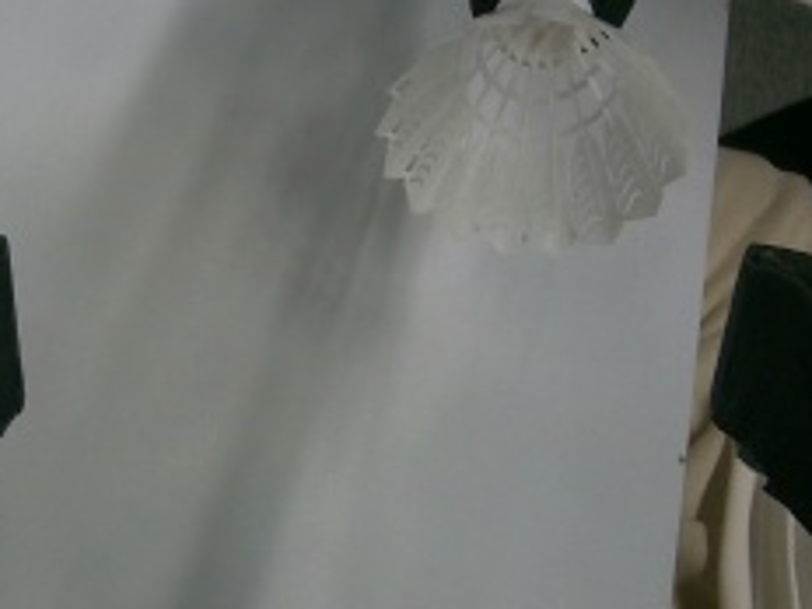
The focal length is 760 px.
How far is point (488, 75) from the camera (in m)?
0.189
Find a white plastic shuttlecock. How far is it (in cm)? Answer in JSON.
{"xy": [530, 127], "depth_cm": 19.2}
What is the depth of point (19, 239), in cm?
25.4
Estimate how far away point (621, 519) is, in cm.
23.6
